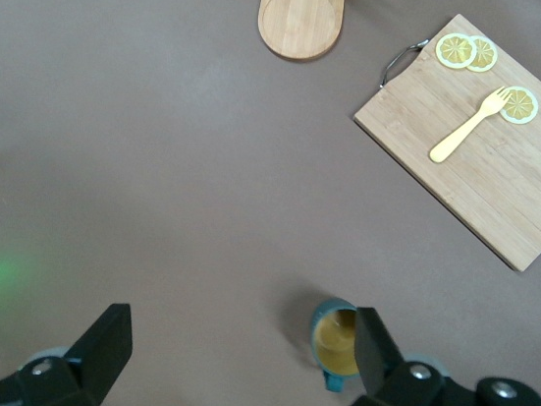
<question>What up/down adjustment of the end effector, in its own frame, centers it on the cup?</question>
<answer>183 millimeters down</answer>
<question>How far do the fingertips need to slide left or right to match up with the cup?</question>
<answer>105 millimeters right</answer>
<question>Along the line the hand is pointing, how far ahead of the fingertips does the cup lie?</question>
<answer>approx. 323 millimeters</answer>
